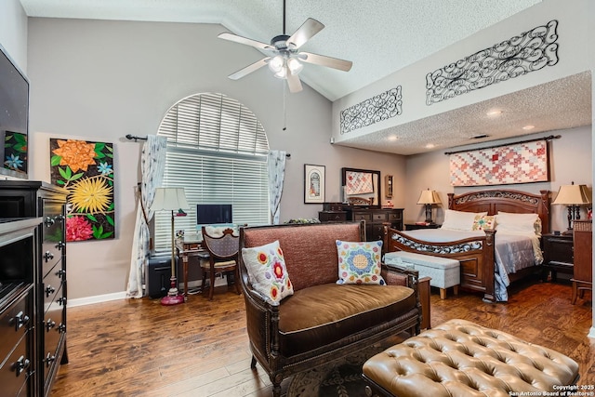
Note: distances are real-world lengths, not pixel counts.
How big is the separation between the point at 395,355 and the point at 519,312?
8.40 feet

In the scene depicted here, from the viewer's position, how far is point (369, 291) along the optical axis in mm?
2209

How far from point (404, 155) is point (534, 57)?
4.01 m

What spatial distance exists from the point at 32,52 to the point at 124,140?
1.29m

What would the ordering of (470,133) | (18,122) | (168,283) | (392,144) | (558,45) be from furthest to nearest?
1. (392,144)
2. (470,133)
3. (168,283)
4. (558,45)
5. (18,122)

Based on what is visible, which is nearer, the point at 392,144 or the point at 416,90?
the point at 416,90

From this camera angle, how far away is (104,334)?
260cm

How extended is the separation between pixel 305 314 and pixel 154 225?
2.98m

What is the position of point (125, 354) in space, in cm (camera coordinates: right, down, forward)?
(-139, 126, 224)

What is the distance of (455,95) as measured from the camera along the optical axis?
3.48 metres

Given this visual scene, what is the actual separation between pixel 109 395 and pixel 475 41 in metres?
4.77

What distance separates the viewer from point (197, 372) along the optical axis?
2.01m

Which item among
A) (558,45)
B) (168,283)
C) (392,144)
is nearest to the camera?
(558,45)

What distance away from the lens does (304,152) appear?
5.19 metres

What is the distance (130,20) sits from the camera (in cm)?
371

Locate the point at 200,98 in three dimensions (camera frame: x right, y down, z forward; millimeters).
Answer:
(-1468, -1517, 4203)

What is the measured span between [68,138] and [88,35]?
1322 mm

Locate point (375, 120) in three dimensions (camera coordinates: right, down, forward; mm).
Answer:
(1282, -1290, 4594)

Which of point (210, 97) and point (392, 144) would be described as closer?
point (210, 97)

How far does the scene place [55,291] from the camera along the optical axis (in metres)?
1.76

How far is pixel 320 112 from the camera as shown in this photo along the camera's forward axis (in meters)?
5.42

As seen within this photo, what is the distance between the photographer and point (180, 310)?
10.5 feet

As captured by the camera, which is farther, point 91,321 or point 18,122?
point 91,321
